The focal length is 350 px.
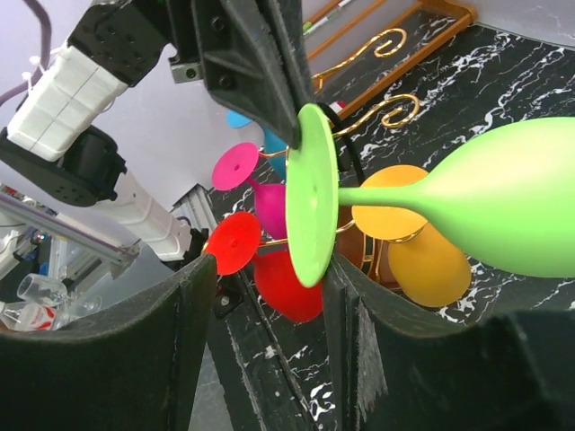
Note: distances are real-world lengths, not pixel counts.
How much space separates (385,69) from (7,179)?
866mm

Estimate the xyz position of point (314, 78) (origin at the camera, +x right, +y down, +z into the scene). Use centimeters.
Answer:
(6.3, -34.0, 85.5)

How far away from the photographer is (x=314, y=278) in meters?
0.140

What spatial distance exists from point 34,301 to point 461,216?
974 millimetres

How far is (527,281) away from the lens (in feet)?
1.503

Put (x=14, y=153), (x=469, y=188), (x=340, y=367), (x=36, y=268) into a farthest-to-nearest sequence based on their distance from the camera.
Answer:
(x=36, y=268)
(x=14, y=153)
(x=469, y=188)
(x=340, y=367)

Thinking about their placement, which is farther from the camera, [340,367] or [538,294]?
[538,294]

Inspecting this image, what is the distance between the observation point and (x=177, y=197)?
96.5cm

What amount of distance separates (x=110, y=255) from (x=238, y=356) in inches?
21.01

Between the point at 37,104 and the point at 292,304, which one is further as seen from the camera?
the point at 292,304

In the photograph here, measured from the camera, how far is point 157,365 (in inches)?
3.17

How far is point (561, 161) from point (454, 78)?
0.649m

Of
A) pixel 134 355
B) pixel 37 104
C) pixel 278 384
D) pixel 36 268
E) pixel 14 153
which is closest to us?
pixel 134 355

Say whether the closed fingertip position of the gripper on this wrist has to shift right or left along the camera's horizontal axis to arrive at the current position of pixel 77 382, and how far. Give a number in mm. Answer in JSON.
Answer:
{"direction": "left", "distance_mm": 24}

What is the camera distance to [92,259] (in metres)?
1.058

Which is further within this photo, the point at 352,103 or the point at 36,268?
the point at 36,268

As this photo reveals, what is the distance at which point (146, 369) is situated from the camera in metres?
0.074

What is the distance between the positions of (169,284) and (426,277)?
309 mm

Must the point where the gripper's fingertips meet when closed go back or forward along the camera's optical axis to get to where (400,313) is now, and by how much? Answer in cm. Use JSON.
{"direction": "back", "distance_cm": 6.9}

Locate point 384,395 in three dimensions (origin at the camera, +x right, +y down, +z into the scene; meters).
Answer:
(0.020, 0.036, 0.071)

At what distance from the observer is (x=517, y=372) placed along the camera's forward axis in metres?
0.037

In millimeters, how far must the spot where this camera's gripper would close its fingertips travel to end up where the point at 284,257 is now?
294

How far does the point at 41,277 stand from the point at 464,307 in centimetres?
93.4

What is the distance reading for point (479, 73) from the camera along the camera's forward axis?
2.180 ft

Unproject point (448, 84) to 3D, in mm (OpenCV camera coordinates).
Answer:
(315, -263, 688)

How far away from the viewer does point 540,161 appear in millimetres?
137

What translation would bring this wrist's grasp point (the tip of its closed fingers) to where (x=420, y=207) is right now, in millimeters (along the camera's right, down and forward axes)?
(66, -22, 6)
